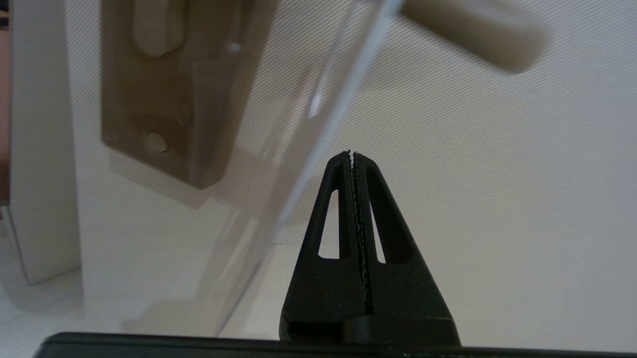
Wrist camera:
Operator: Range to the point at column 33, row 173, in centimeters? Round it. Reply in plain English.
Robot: Estimated at 69 centimetres.
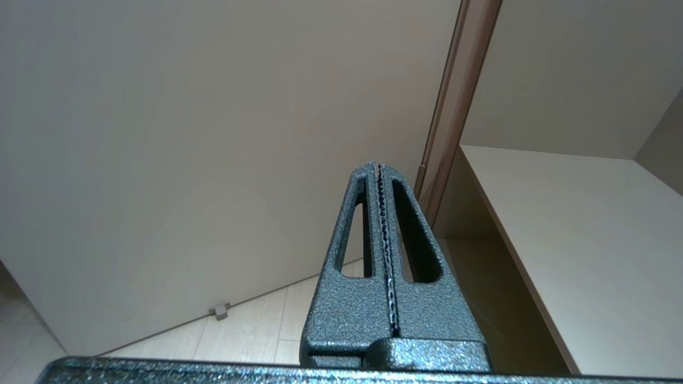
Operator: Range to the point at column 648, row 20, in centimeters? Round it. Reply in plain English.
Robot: Estimated at 71 centimetres.
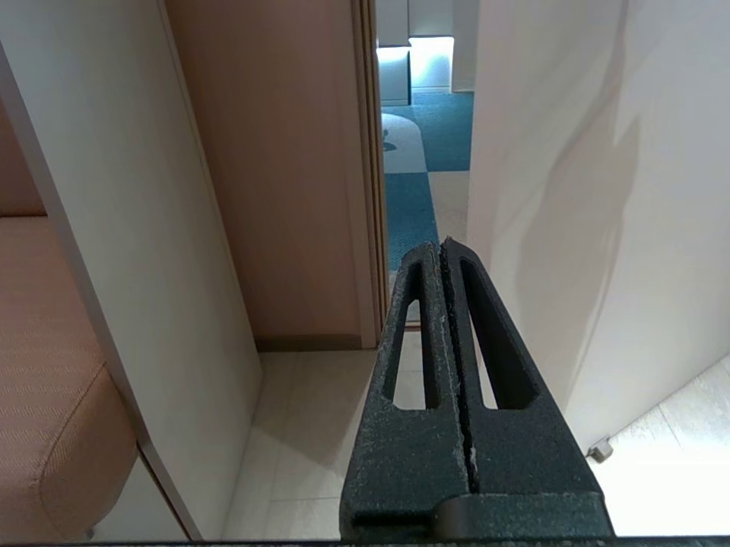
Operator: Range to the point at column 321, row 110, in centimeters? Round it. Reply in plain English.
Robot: Estimated at 90 centimetres.
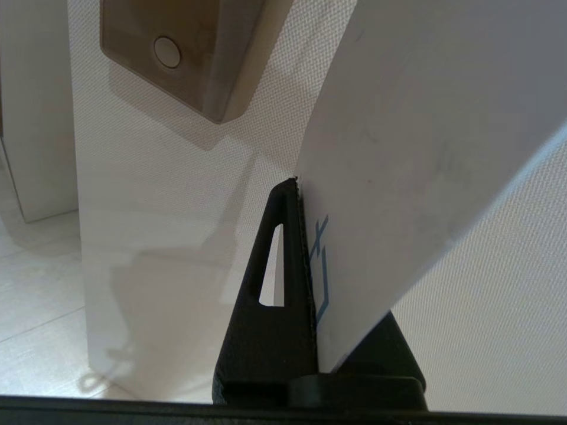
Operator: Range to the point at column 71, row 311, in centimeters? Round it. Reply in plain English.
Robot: Estimated at 89 centimetres.
